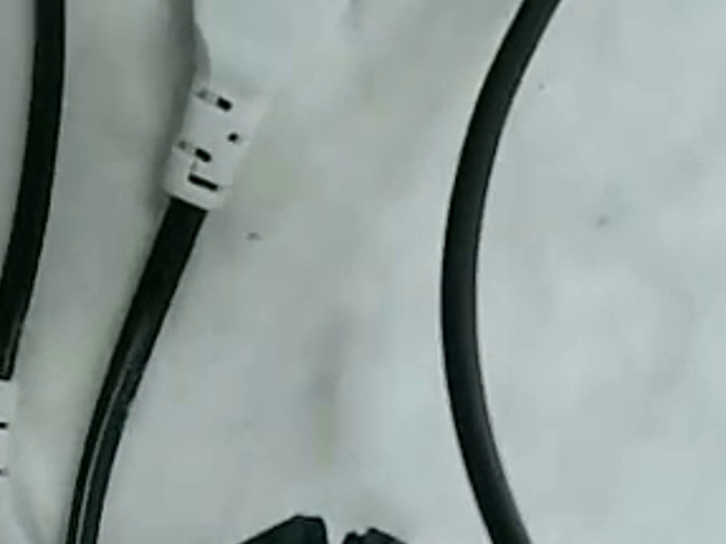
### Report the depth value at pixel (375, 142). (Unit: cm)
16.2

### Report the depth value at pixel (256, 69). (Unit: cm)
15.5

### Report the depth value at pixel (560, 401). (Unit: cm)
16.5

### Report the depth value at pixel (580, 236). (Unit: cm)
16.2

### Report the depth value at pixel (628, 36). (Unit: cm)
15.8

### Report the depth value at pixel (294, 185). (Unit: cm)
16.4

